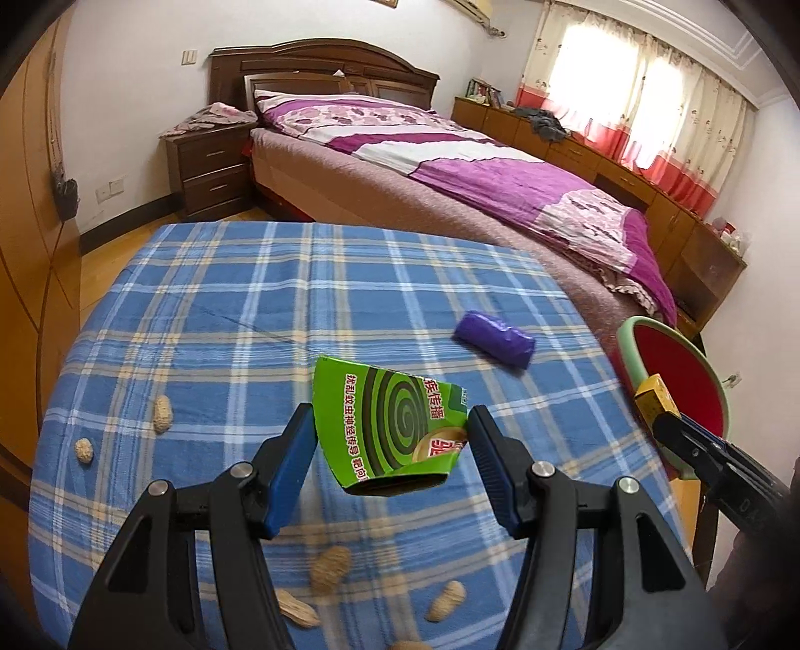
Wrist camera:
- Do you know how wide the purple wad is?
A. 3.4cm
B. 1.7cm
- A.
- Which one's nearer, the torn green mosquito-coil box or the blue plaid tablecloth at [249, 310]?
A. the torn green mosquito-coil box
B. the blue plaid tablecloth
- A.
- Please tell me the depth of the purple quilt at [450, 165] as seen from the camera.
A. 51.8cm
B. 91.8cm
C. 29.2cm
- B.
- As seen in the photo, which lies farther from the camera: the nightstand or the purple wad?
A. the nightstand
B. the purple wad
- A.
